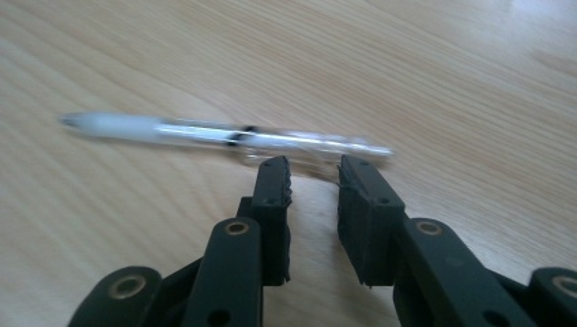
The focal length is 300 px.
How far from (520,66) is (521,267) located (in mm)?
87

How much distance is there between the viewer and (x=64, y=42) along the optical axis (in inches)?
6.49

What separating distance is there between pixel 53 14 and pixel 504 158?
248 millimetres

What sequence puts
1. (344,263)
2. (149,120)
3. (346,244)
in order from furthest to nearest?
(149,120) → (344,263) → (346,244)

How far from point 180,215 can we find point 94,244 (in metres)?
0.04

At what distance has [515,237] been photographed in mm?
104

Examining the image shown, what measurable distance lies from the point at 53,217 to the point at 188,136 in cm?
6.7

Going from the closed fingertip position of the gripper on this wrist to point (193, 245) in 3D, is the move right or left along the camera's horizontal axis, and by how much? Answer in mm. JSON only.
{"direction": "left", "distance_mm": 45}

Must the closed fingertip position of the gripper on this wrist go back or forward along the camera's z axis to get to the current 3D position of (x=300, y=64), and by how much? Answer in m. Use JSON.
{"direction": "forward", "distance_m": 0.030}

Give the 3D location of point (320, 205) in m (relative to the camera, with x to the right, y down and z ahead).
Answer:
(0.013, 0.016, 0.115)

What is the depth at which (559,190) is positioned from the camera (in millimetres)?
108

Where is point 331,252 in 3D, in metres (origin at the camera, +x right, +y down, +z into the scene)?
(0.016, 0.033, 0.108)

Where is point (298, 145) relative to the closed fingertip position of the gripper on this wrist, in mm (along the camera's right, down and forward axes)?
(-5, -14, 4)

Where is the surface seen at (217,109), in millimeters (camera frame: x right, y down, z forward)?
(-33, -25, 137)

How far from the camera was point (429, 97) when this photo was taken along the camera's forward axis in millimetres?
129

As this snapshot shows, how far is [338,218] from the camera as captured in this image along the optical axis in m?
0.11

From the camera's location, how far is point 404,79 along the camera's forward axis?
13.3 centimetres

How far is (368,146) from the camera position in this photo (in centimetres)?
10.8

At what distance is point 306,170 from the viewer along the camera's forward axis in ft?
0.40

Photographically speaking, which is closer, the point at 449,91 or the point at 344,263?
the point at 344,263

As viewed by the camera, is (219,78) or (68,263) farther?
(219,78)

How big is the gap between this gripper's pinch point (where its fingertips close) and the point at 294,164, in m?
0.01

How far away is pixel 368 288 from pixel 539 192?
7.3 centimetres

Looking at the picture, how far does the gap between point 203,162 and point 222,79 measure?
0.143 feet

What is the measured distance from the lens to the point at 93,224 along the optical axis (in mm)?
122

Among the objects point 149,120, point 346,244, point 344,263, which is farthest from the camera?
point 149,120
